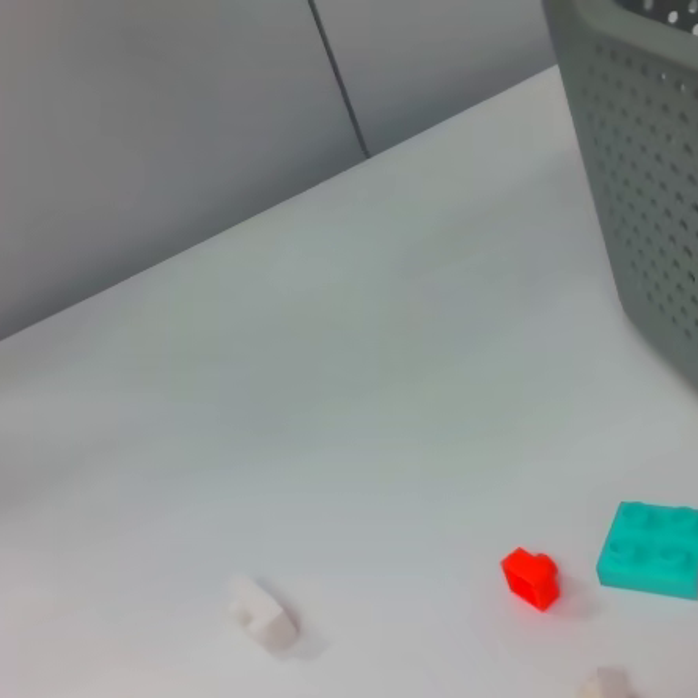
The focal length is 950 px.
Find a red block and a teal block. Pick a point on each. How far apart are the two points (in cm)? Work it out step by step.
Red block: pixel (530, 574), depth: about 32.3 cm
Teal block: pixel (656, 551), depth: about 31.8 cm
Difference in the image plane: about 4.1 cm
Depth difference = 32.3 - 31.8 = 0.5 cm
Distance = sqrt(difference in the image plane^2 + depth difference^2) = sqrt(4.1^2 + 0.5^2) = 4.1 cm
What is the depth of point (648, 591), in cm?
31.8
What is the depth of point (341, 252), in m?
0.584
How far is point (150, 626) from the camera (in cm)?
39.4
